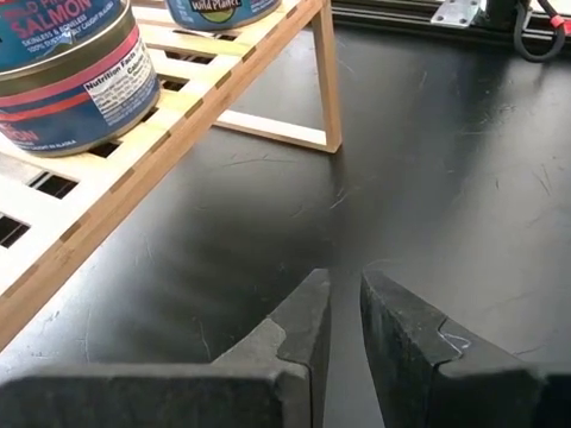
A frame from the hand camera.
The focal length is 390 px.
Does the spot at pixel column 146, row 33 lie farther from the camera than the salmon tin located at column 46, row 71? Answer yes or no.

Yes.

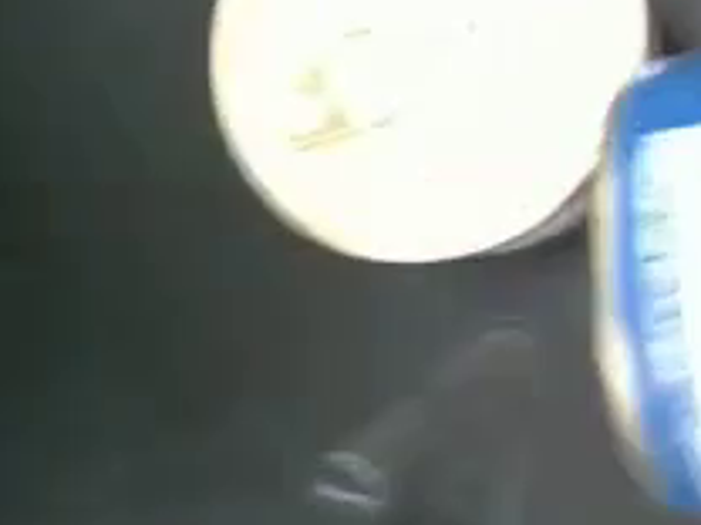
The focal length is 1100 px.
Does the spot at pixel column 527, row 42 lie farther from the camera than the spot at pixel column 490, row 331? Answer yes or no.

No.

